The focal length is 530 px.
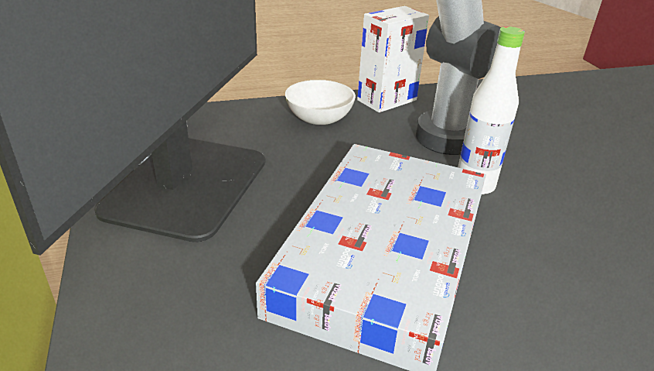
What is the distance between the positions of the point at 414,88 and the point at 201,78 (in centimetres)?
43.7

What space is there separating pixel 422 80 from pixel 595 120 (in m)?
1.913

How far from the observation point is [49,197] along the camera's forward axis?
18.96 inches

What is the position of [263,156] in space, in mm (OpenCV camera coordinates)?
(-98, -44, 810)

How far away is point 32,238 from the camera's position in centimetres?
47.3

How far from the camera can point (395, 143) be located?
879mm

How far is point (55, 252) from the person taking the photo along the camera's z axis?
1628 mm

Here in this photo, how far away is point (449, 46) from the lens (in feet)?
2.547

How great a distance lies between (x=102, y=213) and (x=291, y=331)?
308 mm

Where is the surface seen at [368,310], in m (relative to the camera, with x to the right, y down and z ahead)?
(0.040, 0.119, 0.505)

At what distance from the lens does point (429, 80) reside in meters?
2.835

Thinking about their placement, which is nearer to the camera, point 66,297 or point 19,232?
point 66,297

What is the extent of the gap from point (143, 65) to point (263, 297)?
28.9 centimetres

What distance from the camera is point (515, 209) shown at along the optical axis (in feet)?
2.429

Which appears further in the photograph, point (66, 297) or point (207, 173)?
point (207, 173)

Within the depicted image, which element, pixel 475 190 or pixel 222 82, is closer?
pixel 475 190

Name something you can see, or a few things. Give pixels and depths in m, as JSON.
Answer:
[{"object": "bowl", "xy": [319, 100], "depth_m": 0.972}, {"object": "monitor", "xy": [117, 110], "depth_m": 0.556}, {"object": "box", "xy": [391, 57], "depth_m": 0.920}, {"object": "bottle", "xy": [493, 111], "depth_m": 0.694}]

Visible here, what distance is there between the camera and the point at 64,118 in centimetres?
48.1
